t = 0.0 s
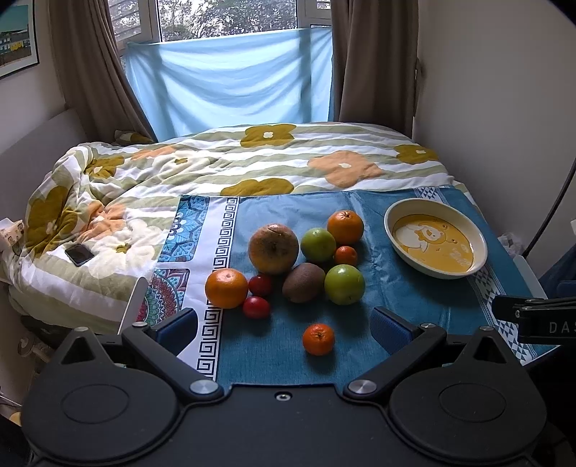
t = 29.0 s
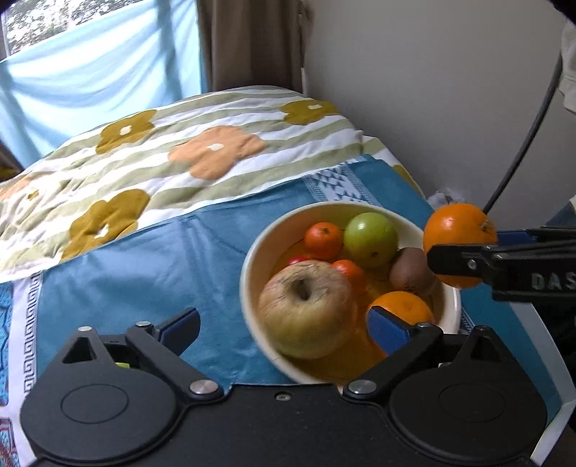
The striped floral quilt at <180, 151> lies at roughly 0.748 metres from the camera.
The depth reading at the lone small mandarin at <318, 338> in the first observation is 0.295 metres.
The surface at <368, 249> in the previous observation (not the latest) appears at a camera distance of 0.429 metres.
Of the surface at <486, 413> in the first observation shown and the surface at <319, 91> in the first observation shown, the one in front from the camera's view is the surface at <486, 413> in the first observation shown.
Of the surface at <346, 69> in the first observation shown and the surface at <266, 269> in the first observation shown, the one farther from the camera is the surface at <346, 69> in the first observation shown.
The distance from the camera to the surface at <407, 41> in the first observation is 1.096 metres.
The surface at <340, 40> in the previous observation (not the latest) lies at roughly 1.175 metres from the camera.
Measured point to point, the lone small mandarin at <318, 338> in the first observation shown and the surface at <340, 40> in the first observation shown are 1.606 metres apart.
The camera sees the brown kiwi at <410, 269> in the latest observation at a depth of 0.214 metres.
